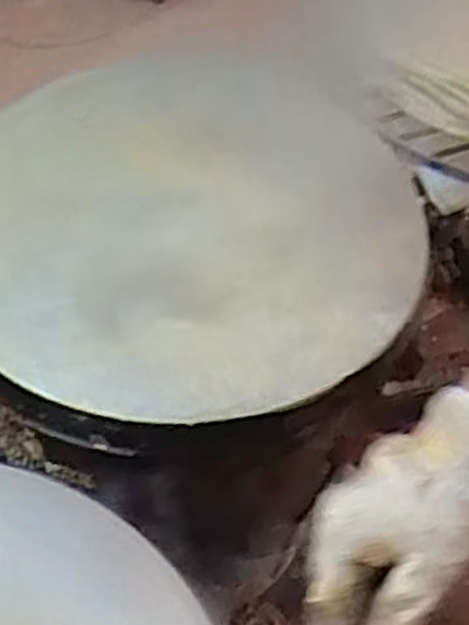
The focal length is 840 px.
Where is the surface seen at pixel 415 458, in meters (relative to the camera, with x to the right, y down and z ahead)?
(0.093, 0.075, 0.437)

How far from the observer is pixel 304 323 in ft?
1.96

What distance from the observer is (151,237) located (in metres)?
0.63

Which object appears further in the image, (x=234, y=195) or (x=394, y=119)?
(x=394, y=119)

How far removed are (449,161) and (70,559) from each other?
1.729 ft

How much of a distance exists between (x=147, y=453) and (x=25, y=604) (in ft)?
0.45

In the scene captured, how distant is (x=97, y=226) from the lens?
627 mm

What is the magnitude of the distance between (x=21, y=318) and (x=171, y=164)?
21.0 centimetres

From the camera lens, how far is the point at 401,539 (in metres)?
0.42

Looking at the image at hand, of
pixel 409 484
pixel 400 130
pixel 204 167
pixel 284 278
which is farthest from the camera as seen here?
pixel 400 130

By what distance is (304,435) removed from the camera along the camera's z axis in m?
0.64

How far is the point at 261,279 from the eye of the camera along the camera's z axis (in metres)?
0.62

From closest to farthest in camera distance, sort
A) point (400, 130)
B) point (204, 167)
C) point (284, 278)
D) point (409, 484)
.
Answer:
point (409, 484) → point (284, 278) → point (204, 167) → point (400, 130)

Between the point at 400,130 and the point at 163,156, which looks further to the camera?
the point at 400,130

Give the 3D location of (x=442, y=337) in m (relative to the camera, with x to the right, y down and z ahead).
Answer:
(0.286, 0.035, 1.186)

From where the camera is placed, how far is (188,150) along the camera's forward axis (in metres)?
0.75

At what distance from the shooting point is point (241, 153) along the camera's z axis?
704mm

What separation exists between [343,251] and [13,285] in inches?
9.77

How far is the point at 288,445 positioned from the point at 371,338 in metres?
0.10

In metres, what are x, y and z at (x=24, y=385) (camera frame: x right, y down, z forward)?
(-0.142, 0.049, 0.563)

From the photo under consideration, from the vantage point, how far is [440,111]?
0.83m

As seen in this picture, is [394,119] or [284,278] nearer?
[284,278]

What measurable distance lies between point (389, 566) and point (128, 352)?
233mm
